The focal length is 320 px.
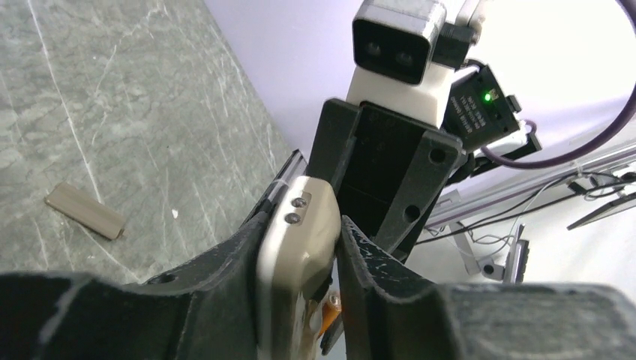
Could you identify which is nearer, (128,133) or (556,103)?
(128,133)

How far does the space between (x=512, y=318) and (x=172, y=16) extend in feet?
2.016

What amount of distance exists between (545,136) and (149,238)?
808 mm

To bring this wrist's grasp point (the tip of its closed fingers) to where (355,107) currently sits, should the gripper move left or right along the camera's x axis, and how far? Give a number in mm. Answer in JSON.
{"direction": "right", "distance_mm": 27}

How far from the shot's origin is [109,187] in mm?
289

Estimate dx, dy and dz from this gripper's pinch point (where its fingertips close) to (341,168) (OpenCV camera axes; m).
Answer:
(0.020, -0.025, 0.034)

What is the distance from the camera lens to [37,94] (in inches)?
10.41

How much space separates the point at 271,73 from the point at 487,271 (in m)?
0.706

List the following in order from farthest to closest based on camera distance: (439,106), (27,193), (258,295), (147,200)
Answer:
(147,200)
(27,193)
(439,106)
(258,295)

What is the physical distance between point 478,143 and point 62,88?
35.4 centimetres

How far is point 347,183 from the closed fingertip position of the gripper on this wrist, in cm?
6.1

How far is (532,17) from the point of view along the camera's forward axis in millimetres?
626

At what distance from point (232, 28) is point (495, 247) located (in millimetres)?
809

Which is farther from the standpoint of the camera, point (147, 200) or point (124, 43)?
point (124, 43)

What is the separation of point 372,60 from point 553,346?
6.49 inches

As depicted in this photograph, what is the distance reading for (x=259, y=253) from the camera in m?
0.104

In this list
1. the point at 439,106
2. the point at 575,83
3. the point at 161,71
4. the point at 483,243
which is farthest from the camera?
the point at 483,243

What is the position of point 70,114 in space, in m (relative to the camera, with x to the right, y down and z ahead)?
(-0.218, -0.060, 0.283)

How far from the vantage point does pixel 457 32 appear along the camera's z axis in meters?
0.151

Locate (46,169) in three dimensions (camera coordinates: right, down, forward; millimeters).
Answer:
(-208, -10, 247)

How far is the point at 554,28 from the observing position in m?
0.631

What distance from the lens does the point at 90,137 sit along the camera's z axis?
0.956ft

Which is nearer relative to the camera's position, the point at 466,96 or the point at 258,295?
the point at 258,295

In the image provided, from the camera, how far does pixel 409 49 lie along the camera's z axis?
15.8cm

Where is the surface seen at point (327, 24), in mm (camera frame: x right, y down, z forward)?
(21, -329, 672)

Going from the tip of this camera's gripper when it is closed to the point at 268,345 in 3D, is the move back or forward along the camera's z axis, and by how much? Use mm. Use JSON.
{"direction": "back", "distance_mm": 40}

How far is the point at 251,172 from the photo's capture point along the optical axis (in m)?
0.542
